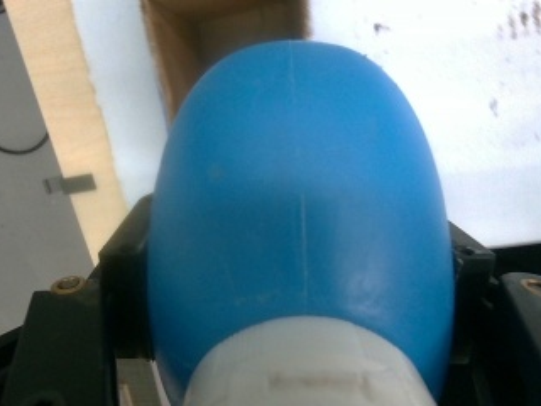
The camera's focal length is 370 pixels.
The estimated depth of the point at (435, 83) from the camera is 38.8cm.
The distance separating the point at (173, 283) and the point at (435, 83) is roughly 39.4cm.
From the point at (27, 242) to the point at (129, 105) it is 105.8cm.
